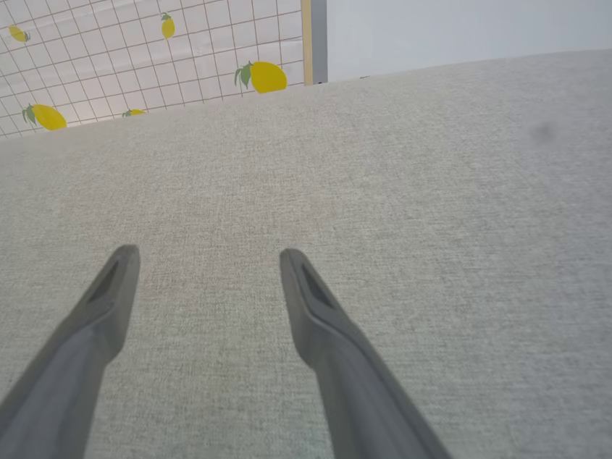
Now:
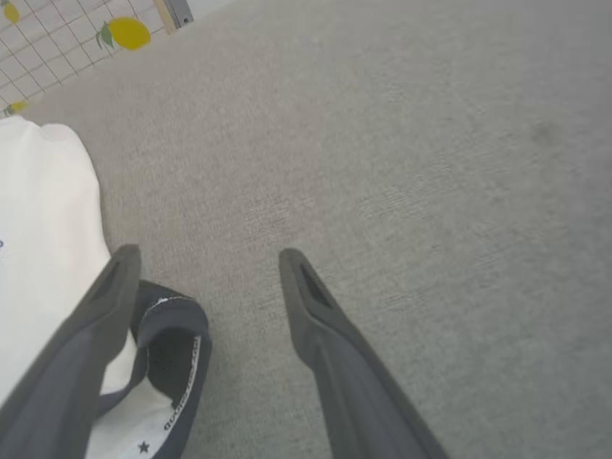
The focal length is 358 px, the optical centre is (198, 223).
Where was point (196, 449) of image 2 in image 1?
out of view
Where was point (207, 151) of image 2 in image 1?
[466, 209]
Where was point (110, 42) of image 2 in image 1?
[246, 81]
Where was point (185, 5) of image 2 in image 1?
[324, 68]
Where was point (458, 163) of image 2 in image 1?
out of view
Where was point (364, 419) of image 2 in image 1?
on the gripper
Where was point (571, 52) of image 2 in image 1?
out of view
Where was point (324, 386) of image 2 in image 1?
on the gripper
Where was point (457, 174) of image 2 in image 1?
out of view
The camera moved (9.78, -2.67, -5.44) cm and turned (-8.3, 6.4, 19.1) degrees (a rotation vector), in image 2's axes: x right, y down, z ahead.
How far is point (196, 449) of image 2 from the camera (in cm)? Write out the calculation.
Same point in image 1: out of view, so can't triangulate
Depth by eye ≈ 15.6 cm
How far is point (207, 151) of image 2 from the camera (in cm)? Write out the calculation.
Same point in image 1: (466, 209)
Lens distortion: small
Without the rotation = (466, 209) rotated by (8.3, -6.4, -19.1) degrees = (390, 82)
Disparity in x = 390 - 207 = 183 px
Pixels from centre = 390 - 198 = 192 px
Depth = (focal length * move right - pixels from centre * move ahead) / disparity = (358 * 9.78 - 192 * (-5.44)) / 183 = (3501.24 - (-1044.48)) / 183 = 4545.72 / 183 = 24.8 cm
